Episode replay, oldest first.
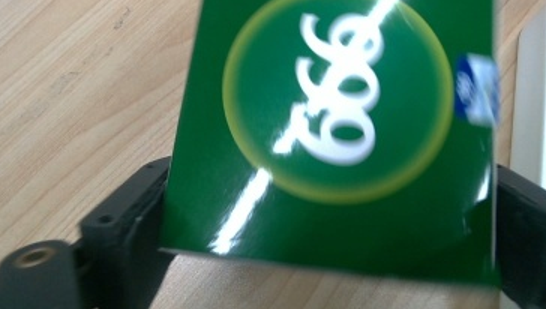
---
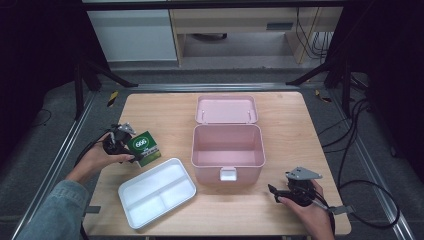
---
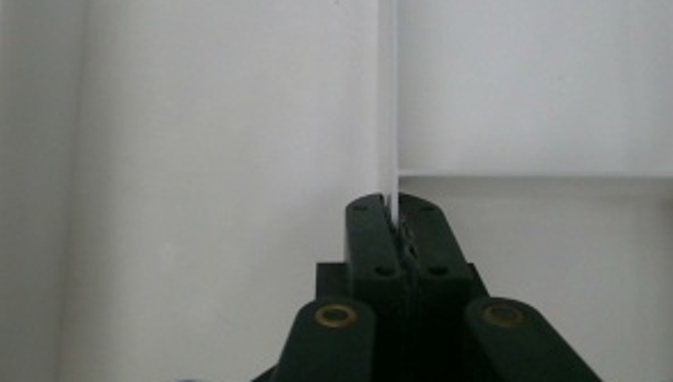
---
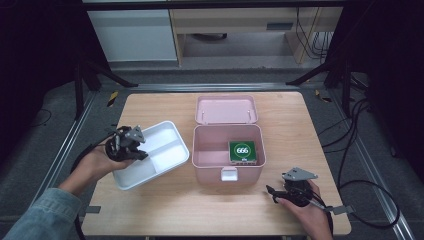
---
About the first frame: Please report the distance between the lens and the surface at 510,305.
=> Approximately 0.128 m.
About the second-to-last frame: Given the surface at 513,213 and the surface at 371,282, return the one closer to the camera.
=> The surface at 371,282.
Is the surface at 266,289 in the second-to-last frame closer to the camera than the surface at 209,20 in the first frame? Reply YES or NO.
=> NO.
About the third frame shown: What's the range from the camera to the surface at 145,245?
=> Approximately 0.179 m.
